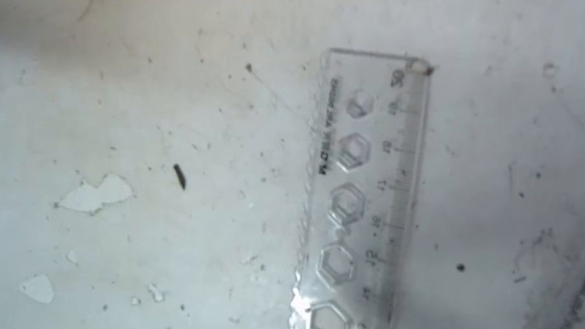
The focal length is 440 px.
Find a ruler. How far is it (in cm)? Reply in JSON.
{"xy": [374, 88], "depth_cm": 12.5}
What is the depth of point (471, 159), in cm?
11.7
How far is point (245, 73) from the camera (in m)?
0.137
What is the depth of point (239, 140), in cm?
14.0
